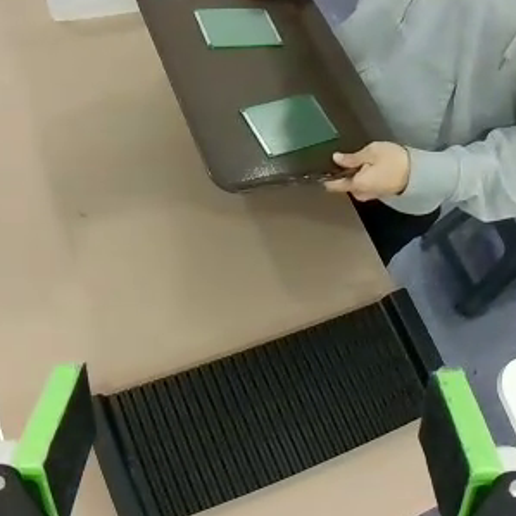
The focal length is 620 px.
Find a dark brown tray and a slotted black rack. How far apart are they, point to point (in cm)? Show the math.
Dark brown tray: pixel (216, 83), depth ≈ 80.2 cm
Slotted black rack: pixel (188, 440), depth ≈ 73.6 cm
Gap in the image plane ≈ 45.7 cm
Depth gap = 80.2 - 73.6 = 6.6 cm
Straight-line distance = sqrt(gap in the image plane^2 + depth gap^2) = sqrt(45.7^2 + 6.6^2) = 46.2 cm
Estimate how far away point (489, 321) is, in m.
1.922
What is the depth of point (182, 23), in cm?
84.0
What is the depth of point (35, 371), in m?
0.764
